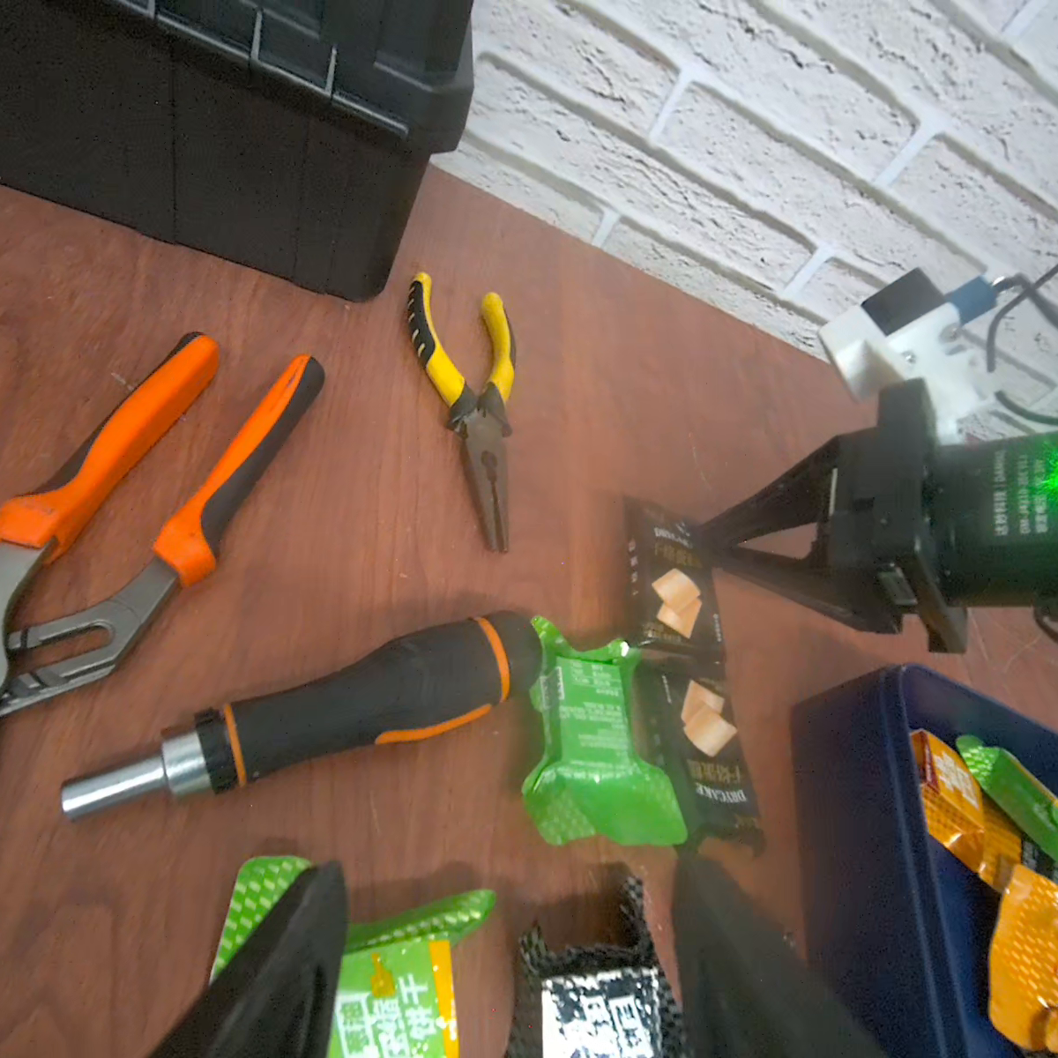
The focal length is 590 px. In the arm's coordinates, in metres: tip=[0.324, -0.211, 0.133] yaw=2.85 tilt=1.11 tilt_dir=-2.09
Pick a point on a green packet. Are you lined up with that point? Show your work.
Green packet: pixel (398, 988)
Spot straight below the gripper: (354, 924)
Offset right in the picture ≈ 0.010 m
Offset up in the picture ≈ -0.015 m
Picture right, in the arm's axes = (cos(yaw), sin(yaw)) = (cos(2.85), sin(2.85)) = (-0.958, 0.287)
Picture up, in the arm's axes = (-sin(yaw), cos(yaw)) = (-0.287, -0.958)
Move = offset right × picture right + offset up × picture up = 0.010 × (-0.958, 0.287) + (-0.015) × (-0.287, -0.958) = (-0.005, 0.017) m
New position = tip + move = (0.324, -0.211) + (-0.005, 0.017) = (0.319, -0.194) m
Length of the move = √((-0.005)² + 0.017²) = 0.018 m
Lined up (within 0.02 m)? 0.018 < 0.02, so yes
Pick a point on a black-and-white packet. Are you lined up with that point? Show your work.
Black-and-white packet: pixel (599, 997)
Spot straight below the gripper: (354, 924)
Offset right in the picture ≈ 0.073 m
Offset up in the picture ≈ -0.018 m
Picture right, in the arm's axes = (cos(yaw), sin(yaw)) = (cos(2.85), sin(2.85)) = (-0.958, 0.287)
Picture up, in the arm's axes = (-sin(yaw), cos(yaw)) = (-0.287, -0.958)
Move = offset right × picture right + offset up × picture up = 0.073 × (-0.958, 0.287) + (-0.018) × (-0.287, -0.958) = (-0.065, 0.038) m
New position = tip + move = (0.324, -0.211) + (-0.065, 0.038) = (0.259, -0.173) m
Length of the move = √((-0.065)² + 0.038²) = 0.075 m
Lined up (within 0.02 m)? 0.075 ≥ 0.02, so no
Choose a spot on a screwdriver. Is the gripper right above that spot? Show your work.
Screwdriver: pixel (357, 707)
Spot straight below the gripper: (354, 924)
Offset right in the picture ≈ -0.013 m
Offset up in the picture ≈ 0.054 m
Picture right, in the arm's axes = (cos(yaw), sin(yaw)) = (cos(2.85), sin(2.85)) = (-0.958, 0.287)
Picture up, in the arm's axes = (-sin(yaw), cos(yaw)) = (-0.287, -0.958)
Move = offset right × picture right + offset up × picture up = -0.013 × (-0.958, 0.287) + 0.054 × (-0.287, -0.958) = (-0.003, -0.055) m
New position = tip + move = (0.324, -0.211) + (-0.003, -0.055) = (0.321, -0.266) m
Length of the move = √((-0.003)² + (-0.055)²) = 0.055 m
Lined up (within 0.02 m)? 0.055 ≥ 0.02, so no
